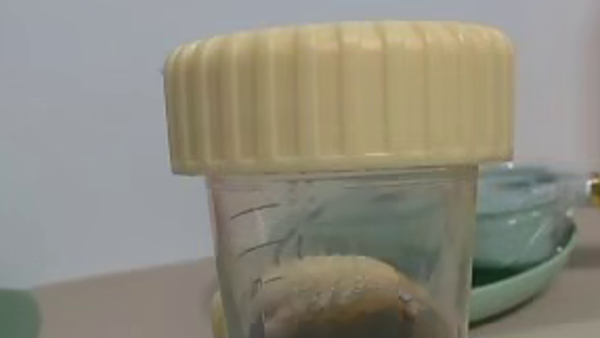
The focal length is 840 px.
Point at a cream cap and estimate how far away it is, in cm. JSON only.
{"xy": [387, 95], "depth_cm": 6.6}
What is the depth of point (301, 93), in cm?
6.6
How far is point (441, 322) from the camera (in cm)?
7.8
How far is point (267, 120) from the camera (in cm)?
6.8
